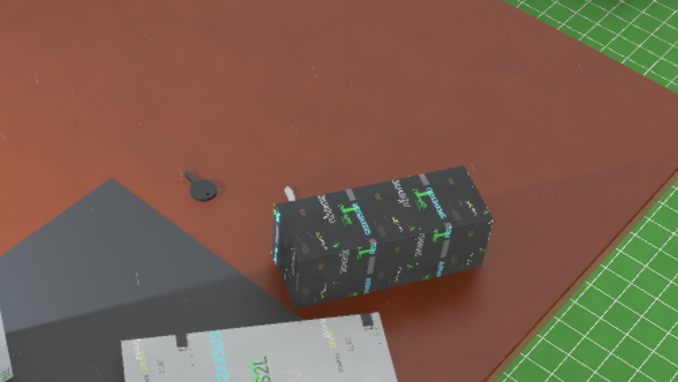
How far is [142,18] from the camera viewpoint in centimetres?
153.3

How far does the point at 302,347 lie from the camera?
1.210m

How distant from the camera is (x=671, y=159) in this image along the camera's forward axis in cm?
143.9

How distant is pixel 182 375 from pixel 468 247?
312 mm

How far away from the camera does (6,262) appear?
126.6 cm

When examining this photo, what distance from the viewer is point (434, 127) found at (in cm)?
144.5

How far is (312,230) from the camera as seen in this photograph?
1.228 metres

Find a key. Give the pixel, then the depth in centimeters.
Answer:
[201, 188], 135.0 centimeters

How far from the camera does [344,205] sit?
125.3 centimetres

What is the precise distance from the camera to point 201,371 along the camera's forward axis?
3.877 ft

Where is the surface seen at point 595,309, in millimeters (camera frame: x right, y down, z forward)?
(433, 201, 2184)

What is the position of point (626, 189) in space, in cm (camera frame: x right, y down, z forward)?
(31.0, -0.1, 140.2)
